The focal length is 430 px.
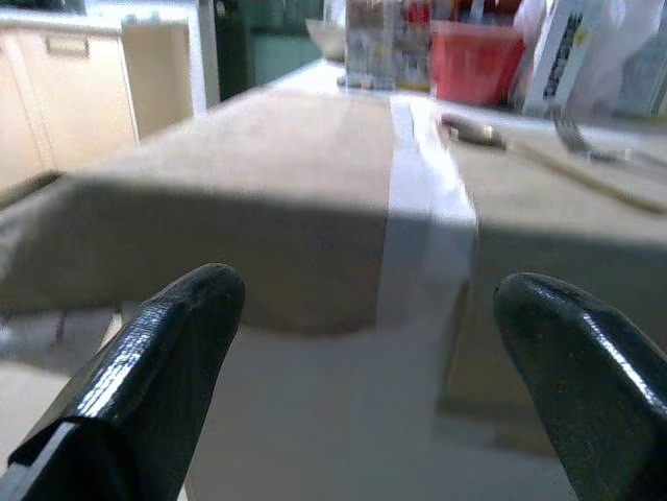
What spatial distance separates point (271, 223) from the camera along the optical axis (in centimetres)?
22.6

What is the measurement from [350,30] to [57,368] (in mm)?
537

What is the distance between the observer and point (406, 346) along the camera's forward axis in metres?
0.272

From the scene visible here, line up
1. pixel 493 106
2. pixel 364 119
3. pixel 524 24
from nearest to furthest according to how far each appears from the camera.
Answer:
pixel 364 119 → pixel 524 24 → pixel 493 106

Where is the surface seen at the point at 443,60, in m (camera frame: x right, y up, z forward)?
(0.125, 0.227, 0.502)

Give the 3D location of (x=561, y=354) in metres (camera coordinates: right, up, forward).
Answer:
(0.041, -0.020, 0.077)

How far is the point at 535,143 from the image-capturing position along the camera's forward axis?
35.5 centimetres

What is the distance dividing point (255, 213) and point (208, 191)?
0.091 feet

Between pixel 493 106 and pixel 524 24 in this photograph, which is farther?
pixel 493 106

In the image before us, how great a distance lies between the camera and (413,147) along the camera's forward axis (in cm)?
31.9

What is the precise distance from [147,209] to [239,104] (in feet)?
0.716

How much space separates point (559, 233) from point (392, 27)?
46.0cm

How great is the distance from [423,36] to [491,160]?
1.081 ft

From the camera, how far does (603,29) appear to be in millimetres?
425

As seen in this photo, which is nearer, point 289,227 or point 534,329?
point 534,329

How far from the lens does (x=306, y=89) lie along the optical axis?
20.56 inches

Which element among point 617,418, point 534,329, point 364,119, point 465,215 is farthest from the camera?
point 364,119

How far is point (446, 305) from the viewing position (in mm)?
241

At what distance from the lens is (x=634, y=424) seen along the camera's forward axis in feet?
0.198

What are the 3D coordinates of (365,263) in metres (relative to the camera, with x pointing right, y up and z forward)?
(0.014, -0.008, 0.230)

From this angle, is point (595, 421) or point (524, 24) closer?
point (595, 421)

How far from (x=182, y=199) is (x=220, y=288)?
0.498 ft

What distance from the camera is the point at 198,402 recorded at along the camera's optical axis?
0.257ft
